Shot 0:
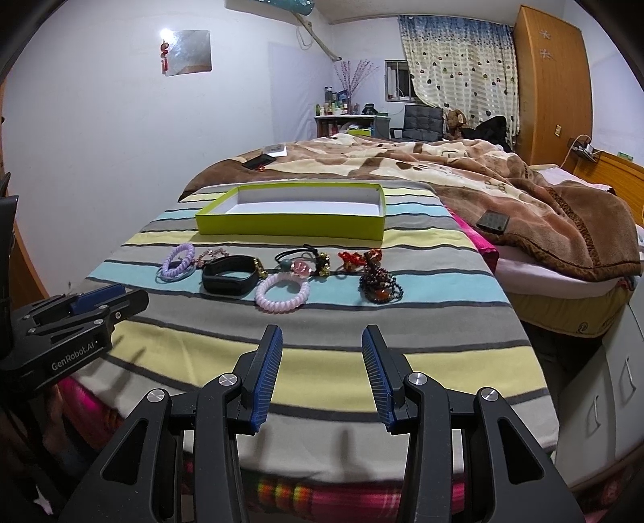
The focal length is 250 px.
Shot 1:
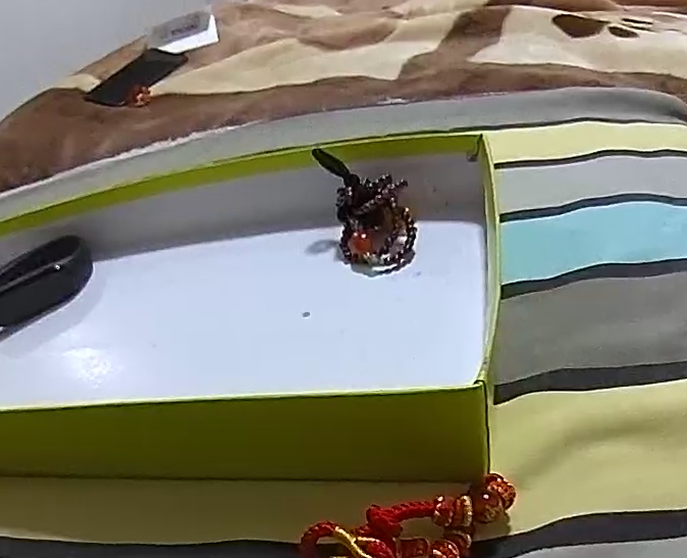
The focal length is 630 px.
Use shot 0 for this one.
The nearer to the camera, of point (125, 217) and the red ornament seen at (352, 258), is the red ornament seen at (352, 258).
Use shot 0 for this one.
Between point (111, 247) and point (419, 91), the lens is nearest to point (111, 247).
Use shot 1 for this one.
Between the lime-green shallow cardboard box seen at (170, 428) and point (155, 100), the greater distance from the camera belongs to point (155, 100).
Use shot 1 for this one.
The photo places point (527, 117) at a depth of 34 cm.
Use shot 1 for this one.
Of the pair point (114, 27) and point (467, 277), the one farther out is point (114, 27).
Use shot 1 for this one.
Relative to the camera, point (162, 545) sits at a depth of 15 cm.
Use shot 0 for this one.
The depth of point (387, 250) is 28 cm.
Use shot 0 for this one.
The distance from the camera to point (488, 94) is 157 cm.
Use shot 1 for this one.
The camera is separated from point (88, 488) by 17 cm.
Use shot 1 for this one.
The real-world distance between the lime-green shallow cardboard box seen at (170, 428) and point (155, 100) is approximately 75 cm.
